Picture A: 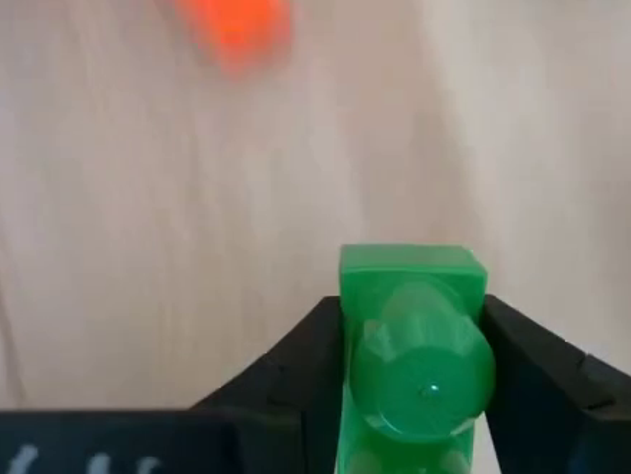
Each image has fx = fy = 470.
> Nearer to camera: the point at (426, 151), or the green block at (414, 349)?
the green block at (414, 349)
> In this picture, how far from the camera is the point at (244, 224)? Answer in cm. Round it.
20 centimeters
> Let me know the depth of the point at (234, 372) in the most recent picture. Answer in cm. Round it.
19 centimeters
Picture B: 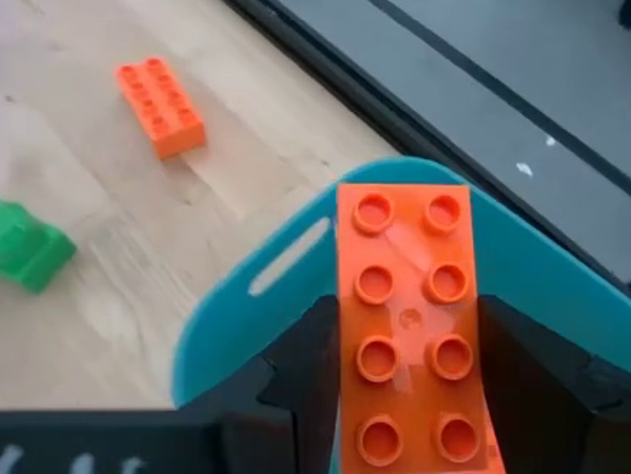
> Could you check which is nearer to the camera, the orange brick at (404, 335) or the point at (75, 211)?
the orange brick at (404, 335)
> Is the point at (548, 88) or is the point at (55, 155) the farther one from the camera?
the point at (548, 88)
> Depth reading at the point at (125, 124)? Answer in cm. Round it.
30 centimeters
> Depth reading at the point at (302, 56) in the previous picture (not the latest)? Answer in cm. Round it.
20 centimeters
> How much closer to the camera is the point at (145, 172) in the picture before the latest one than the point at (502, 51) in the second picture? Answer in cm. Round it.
150 centimeters
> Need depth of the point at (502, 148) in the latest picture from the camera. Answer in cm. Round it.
145 centimeters
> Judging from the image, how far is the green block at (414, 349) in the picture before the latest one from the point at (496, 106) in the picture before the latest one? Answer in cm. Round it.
16 centimeters
